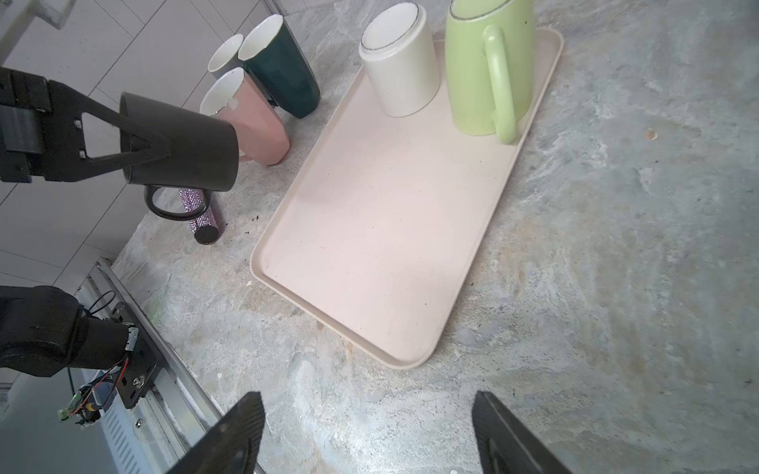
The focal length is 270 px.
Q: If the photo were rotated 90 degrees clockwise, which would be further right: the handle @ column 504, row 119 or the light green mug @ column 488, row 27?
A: the light green mug
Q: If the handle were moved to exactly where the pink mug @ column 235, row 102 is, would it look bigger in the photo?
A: no
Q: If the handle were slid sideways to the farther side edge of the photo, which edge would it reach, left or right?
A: left
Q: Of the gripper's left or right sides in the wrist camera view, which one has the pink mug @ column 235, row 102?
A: left
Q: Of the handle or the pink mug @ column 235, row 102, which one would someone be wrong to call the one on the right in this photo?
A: the pink mug
